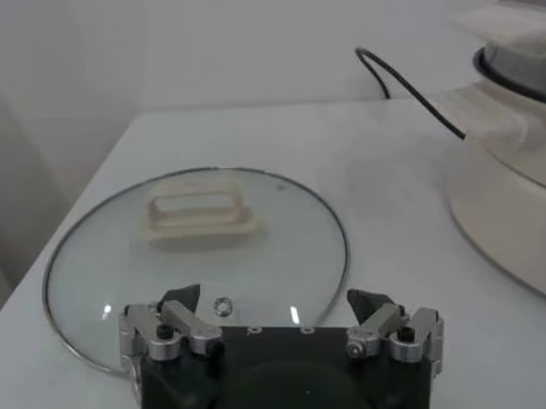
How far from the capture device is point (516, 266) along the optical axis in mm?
297

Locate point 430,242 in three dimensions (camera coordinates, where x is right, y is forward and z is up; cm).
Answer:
(14.6, 34.7, -3.6)

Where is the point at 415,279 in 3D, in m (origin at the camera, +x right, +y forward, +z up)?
(0.118, 0.310, -0.063)

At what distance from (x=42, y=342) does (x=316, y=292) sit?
0.688 ft

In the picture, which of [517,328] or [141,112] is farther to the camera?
[141,112]

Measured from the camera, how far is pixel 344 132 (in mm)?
543

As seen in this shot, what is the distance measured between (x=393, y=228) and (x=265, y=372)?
10.31 inches

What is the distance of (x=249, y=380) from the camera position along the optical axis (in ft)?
0.43

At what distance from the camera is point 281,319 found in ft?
0.89

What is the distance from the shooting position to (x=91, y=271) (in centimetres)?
31.3

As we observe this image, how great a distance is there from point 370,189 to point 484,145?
13.2 cm

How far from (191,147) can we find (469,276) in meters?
0.37

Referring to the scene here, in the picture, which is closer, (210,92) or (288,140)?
(288,140)

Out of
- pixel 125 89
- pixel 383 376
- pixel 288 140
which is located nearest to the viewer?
pixel 383 376

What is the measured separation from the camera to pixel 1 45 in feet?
1.78

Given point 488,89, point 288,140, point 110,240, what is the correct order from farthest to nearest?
point 288,140
point 110,240
point 488,89

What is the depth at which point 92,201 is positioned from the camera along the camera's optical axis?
409 millimetres

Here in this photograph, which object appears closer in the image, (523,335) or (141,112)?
(523,335)

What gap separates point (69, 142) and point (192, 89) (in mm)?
250

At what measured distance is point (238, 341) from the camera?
0.16 metres

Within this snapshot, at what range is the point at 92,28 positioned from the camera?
546 mm

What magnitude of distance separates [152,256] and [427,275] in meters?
0.24

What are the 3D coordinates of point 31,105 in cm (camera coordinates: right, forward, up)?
(-41.2, 60.0, 17.0)
